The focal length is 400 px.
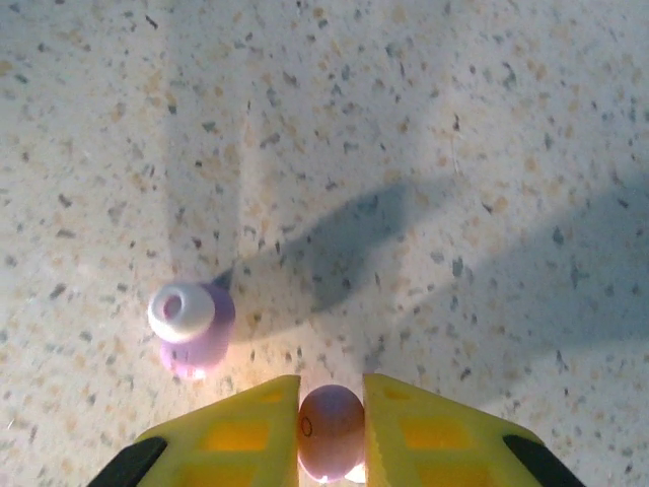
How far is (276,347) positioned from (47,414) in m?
0.061

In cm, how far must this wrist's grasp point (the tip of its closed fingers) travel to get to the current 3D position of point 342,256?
3.3

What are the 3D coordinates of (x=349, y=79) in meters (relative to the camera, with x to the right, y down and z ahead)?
(0.005, -0.037, 0.088)

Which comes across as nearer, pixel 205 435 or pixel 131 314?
pixel 205 435

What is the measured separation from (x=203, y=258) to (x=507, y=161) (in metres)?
0.076

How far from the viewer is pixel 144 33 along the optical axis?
84 millimetres

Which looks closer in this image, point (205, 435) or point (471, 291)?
point (205, 435)

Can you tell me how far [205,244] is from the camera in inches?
3.70

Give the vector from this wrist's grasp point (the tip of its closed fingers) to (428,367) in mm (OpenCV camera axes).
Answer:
(25, -3, 11)

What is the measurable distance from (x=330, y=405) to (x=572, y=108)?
88mm

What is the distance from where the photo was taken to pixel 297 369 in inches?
4.01

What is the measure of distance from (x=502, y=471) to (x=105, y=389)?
0.093 m

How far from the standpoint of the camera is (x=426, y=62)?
3.49 inches

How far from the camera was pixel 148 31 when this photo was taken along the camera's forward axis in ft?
0.276

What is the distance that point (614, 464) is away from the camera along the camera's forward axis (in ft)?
0.372

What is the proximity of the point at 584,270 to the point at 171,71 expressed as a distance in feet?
0.362

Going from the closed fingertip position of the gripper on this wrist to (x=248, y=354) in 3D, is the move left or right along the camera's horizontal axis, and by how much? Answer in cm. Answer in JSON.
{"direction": "left", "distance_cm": 2.1}

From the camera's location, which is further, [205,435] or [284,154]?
[284,154]

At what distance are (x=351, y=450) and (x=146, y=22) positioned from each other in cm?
10.1

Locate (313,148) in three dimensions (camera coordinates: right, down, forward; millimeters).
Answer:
(-3, -23, 91)

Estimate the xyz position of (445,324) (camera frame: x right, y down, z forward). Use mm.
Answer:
(31, 20, 102)

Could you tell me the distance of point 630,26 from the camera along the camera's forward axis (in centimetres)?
8.9

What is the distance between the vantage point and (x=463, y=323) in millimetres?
102

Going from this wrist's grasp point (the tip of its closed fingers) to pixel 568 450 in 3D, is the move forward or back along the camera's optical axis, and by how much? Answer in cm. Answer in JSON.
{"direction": "forward", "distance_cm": 1.9}

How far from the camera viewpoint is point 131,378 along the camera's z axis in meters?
0.100
